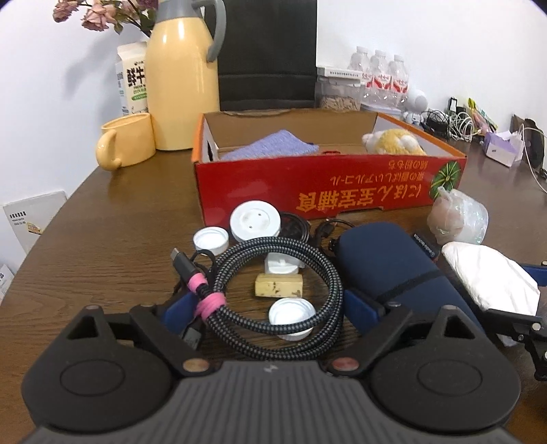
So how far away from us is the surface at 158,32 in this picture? Relative to the camera, the surface at 158,32 sits at a depth of 0.311 meters.
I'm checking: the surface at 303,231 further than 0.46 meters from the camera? Nope.
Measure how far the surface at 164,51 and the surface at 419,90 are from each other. Measured point to point, the surface at 164,51 and the surface at 419,90 are 0.715 meters apart.
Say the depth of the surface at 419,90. The range from the camera to the surface at 419,90 is 0.613 meters.
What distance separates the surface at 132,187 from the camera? The surface at 132,187 has a depth from the camera of 0.323 meters.
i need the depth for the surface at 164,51 In camera coordinates, the surface at 164,51 has a depth of 0.325 meters.
